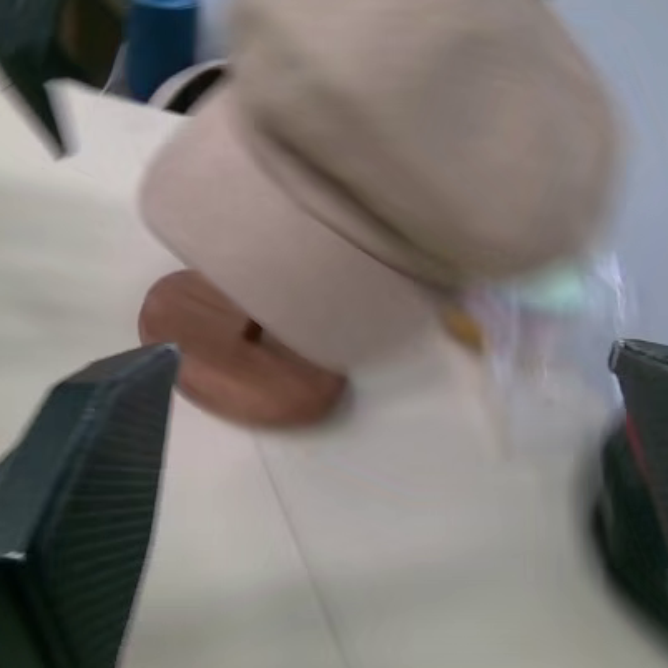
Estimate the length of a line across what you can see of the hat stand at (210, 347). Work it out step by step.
Physical span ≈ 13.2 cm
Endpoints: (145, 301), (316, 422)
Span in the image = √((316 - 145)² + (422 - 301)²) = 209 px
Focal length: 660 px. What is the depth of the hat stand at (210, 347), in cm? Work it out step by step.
Depth = focal length × physical span / span in the image = 660 × 13.2 / 209 = 41.7 cm
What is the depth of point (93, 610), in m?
0.067
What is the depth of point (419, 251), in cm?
29.5
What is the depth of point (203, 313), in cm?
43.1
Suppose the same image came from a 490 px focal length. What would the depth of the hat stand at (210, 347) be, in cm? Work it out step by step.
Depth = focal length × physical span / span in the image = 490 × 13.2 / 209 = 30.9 cm
